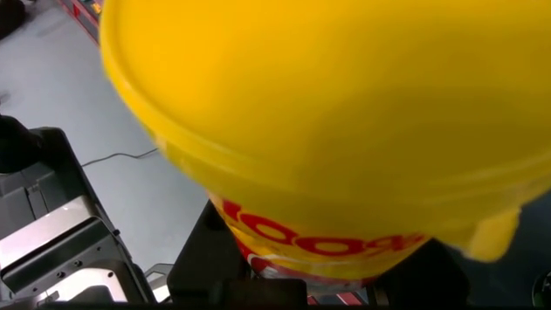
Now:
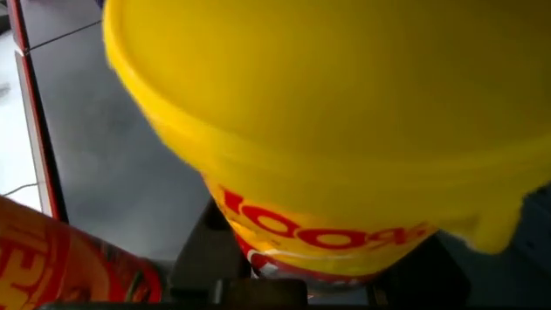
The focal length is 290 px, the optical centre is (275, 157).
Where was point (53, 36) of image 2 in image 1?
out of view
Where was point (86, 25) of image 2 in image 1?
out of view
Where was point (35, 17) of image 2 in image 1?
out of view
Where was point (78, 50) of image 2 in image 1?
out of view
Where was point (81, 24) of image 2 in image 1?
out of view
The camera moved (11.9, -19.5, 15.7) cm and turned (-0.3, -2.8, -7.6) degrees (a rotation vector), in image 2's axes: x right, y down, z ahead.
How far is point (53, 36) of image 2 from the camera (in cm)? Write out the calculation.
Match in image 1: out of view, so can't triangulate
Depth by eye ≈ 43.4 cm
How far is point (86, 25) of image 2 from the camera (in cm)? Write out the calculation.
Match in image 1: out of view, so can't triangulate
Depth by eye ≈ 44.2 cm
